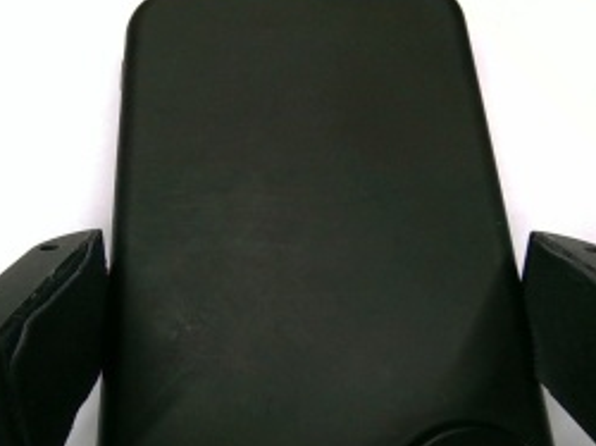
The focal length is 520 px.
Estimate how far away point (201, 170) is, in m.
0.095
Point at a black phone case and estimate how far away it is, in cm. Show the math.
Position in the image: (320, 363)
Edges: (113, 264), (514, 262)
Span in pixels = √((514 − 113)² + (264 − 262)²) = 401 px
Actual span ≈ 7.0 cm
Depth = focal length × actual span ÷ span in pixels = 520 × 7.0 ÷ 401 = 9.1 cm
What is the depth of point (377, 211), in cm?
9.2
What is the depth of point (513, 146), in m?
0.127
